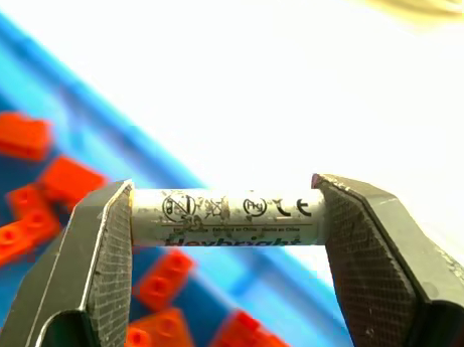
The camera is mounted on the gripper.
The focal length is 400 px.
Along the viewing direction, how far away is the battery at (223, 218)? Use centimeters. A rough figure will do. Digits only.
9
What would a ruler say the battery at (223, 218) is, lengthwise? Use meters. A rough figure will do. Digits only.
0.05
